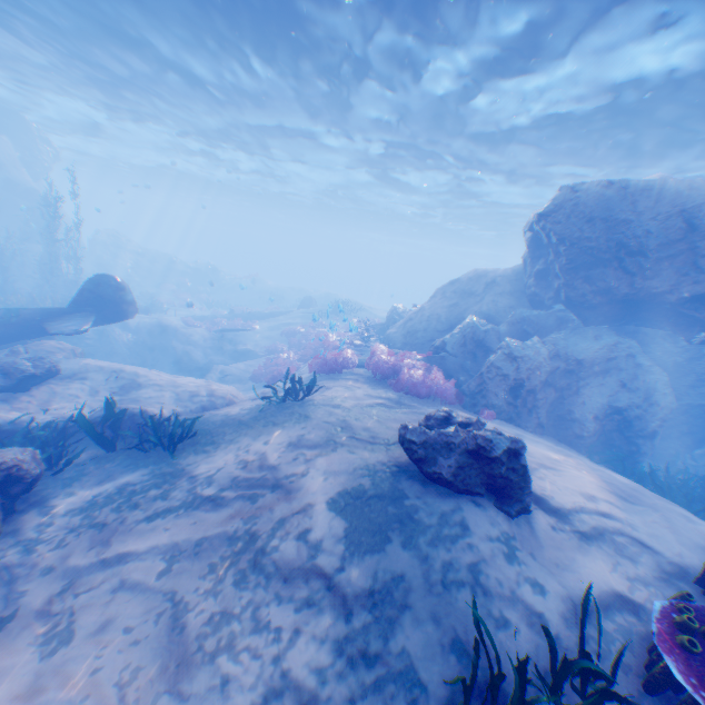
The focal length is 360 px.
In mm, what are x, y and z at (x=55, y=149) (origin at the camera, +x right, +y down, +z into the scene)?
(-25288, -17225, 30208)

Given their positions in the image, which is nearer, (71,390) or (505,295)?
(71,390)

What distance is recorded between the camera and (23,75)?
1965 cm

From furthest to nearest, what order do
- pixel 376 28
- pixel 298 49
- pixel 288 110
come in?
pixel 288 110, pixel 298 49, pixel 376 28

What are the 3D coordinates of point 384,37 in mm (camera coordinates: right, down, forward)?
(1034, -10333, 11714)

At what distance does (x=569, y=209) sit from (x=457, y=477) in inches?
347

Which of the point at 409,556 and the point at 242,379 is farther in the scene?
the point at 242,379

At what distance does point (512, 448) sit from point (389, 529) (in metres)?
2.16

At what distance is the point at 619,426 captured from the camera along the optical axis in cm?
1065

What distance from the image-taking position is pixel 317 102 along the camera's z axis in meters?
17.0

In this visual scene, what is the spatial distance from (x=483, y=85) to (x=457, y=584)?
52.9 feet

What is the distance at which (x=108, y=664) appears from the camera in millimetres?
3715

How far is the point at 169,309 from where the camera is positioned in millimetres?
28023

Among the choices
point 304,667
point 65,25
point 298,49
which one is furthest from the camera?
point 65,25

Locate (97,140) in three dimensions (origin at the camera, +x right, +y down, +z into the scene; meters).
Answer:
(-22.10, -18.31, 30.79)

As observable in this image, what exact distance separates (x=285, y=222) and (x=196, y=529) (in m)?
67.3

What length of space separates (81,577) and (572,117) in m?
20.3

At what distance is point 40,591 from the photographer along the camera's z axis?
14.8ft

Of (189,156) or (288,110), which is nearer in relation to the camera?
(288,110)

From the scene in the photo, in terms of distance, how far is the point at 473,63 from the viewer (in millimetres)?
12286

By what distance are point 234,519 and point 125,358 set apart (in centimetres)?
1821

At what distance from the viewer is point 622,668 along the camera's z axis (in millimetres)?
3863

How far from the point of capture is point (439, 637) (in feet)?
12.7
